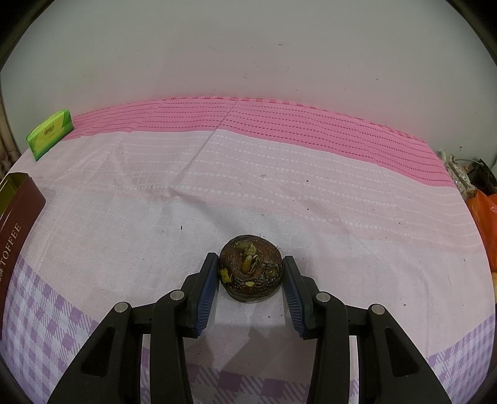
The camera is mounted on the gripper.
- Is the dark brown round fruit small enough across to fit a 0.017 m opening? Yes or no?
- No
